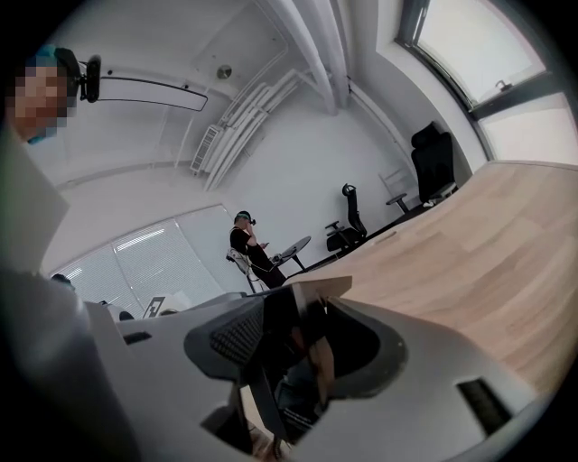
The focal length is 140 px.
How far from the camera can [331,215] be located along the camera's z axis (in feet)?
7.326

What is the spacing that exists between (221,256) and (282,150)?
2.178 metres

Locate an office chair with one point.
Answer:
(434, 157)

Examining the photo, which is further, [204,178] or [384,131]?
[204,178]

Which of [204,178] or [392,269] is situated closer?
[392,269]

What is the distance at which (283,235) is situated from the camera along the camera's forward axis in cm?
269.6

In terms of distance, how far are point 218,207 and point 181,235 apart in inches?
40.13

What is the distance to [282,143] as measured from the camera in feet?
7.072

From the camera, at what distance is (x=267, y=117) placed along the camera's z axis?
2083 millimetres

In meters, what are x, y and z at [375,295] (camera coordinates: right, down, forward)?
(0.243, 0.184, 0.340)

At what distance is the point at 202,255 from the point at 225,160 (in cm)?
178.2

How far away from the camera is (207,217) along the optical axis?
2.427 m

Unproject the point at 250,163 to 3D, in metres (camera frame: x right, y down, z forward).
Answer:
(-0.811, -1.361, 2.504)

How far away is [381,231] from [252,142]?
2.859 meters

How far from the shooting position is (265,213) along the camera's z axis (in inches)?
105.96

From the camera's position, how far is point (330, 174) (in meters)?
2.044

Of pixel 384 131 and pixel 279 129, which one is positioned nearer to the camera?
pixel 384 131

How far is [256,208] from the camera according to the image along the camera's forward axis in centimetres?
274.4
